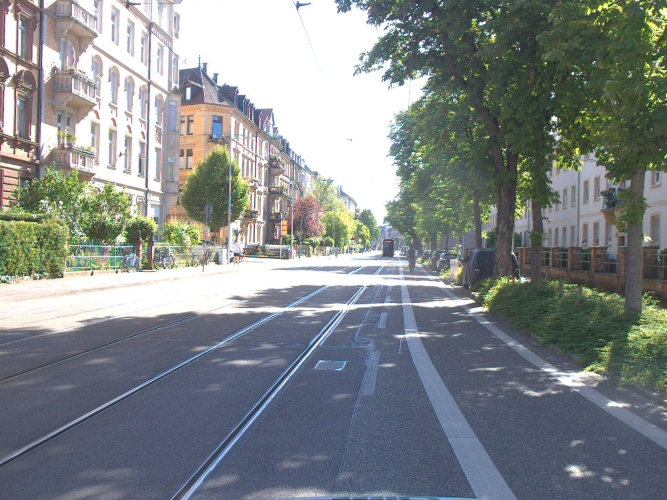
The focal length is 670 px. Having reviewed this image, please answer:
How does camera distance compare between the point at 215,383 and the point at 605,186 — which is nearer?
the point at 215,383

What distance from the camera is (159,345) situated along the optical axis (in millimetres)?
9838

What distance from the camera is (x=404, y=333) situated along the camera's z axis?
38.8 feet

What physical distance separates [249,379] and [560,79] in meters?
11.3

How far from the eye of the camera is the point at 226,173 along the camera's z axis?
5770cm

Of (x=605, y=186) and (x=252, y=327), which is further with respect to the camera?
(x=605, y=186)

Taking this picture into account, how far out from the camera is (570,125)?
79.9 ft

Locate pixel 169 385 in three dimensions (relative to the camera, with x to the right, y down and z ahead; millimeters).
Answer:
(-1734, 1369, 7176)

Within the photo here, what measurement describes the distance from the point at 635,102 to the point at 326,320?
6838 millimetres

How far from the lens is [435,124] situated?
30836 mm

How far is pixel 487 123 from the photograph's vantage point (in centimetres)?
2206

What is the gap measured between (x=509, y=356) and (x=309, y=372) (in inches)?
121

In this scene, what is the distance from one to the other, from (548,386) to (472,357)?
78.0 inches

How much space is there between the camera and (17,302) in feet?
53.7

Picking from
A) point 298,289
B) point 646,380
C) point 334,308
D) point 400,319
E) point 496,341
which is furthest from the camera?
point 298,289

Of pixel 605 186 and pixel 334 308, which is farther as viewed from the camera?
pixel 605 186

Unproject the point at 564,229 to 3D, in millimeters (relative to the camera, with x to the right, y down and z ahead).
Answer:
(19312, -1609, 55778)

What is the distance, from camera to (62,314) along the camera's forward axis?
13.4 meters

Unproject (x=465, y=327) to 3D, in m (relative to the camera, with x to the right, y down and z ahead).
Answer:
(2.52, 1.41, 12.79)

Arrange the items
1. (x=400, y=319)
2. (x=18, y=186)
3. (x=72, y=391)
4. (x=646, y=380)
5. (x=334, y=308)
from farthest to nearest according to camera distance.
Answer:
(x=18, y=186) > (x=334, y=308) > (x=400, y=319) > (x=646, y=380) > (x=72, y=391)

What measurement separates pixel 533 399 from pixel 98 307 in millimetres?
10912

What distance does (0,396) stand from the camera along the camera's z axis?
21.8ft

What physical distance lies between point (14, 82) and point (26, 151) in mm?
3206
